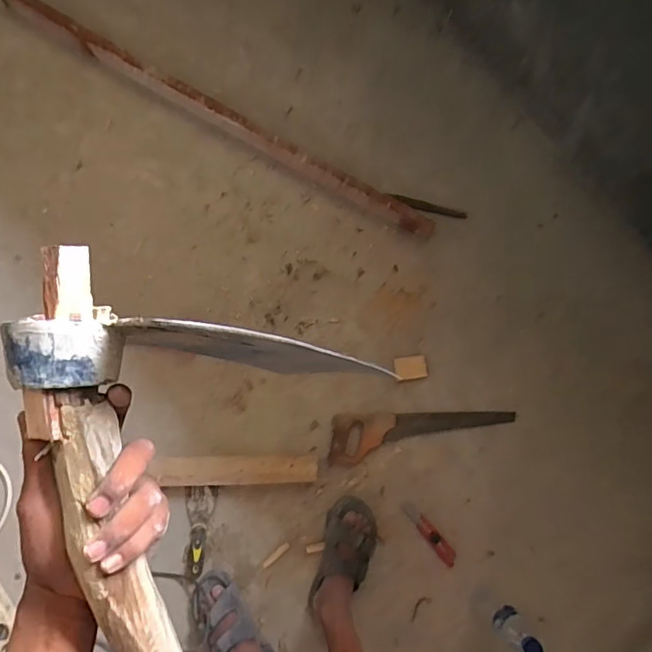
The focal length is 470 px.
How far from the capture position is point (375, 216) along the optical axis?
1.117 m

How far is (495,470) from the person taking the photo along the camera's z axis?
1.108 m

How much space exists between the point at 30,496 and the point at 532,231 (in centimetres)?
122.5

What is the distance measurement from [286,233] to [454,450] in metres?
0.651

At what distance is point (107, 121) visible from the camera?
3.717ft

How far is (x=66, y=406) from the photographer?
0.286m

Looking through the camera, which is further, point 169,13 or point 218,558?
point 169,13

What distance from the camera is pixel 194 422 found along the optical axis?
1.056 meters

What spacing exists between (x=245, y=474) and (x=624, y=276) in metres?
1.020

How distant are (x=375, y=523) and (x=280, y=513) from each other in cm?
21.7

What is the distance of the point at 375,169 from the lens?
113.1 cm

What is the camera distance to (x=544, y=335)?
1.091 m

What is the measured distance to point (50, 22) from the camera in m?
1.097

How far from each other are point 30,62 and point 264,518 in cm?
120.0

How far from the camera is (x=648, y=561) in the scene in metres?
1.070

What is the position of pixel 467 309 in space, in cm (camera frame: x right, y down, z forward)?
(34.0, -4.0, 113.4)

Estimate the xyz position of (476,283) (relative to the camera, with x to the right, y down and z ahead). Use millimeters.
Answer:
(425, -119, 1330)

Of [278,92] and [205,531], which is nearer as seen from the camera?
[205,531]

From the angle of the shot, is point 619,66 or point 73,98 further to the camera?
point 73,98

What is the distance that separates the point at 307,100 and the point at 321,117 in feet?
0.192

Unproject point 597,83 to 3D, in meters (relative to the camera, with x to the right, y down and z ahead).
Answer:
(0.567, -0.507, 0.981)
